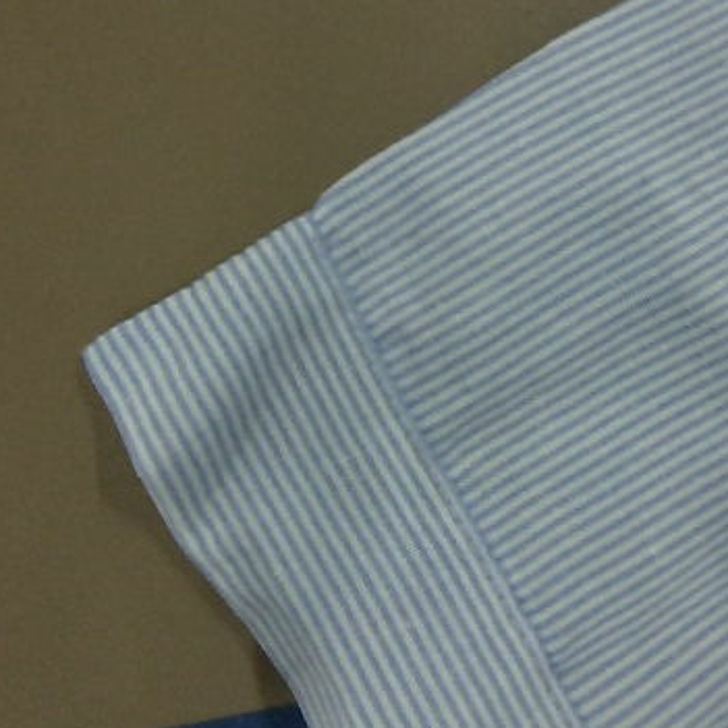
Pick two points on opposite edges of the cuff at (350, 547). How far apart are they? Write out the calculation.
Physical size ≈ 4.0 cm
Edge pixels: (237, 609), (451, 494)
Size in the image = √((451 - 237)² + (609 - 494)²) = 243 px
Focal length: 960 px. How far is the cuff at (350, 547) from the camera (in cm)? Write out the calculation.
Distance from the camera = focal length · physical size / size in the image = 960 · 4.0 / 243 = 15.8 cm
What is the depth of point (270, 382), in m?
0.16
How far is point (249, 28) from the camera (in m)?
0.16
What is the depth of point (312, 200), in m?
0.17
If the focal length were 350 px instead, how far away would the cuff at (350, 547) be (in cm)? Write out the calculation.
Distance from the camera = focal length · physical size / size in the image = 350 · 4.0 / 243 = 5.8 cm
